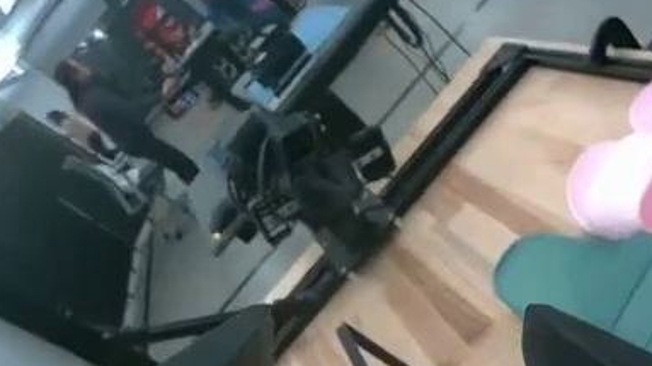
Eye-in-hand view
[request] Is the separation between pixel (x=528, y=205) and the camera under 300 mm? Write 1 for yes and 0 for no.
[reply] 0
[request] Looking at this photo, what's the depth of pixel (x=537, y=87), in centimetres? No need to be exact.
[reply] 79 cm.
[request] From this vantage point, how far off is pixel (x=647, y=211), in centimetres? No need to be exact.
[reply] 42 cm.
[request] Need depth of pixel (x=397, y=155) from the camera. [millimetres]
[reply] 956 mm.
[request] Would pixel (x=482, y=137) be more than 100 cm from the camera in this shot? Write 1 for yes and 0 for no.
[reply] 0
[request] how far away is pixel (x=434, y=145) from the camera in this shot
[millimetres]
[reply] 875 mm.
